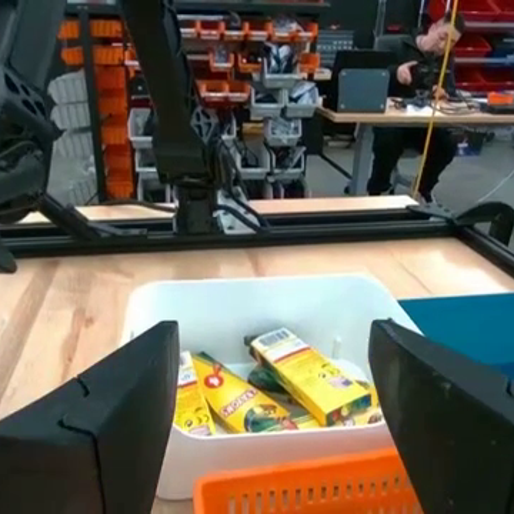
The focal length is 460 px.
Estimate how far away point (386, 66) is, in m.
2.066
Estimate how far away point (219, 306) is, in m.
0.356
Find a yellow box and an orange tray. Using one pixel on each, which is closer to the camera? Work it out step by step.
Yellow box: at (327, 391), depth ≈ 30.5 cm
Orange tray: at (351, 484), depth ≈ 24.5 cm
Compare the depths: 24.5 < 30.5
Closer: orange tray
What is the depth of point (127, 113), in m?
2.326
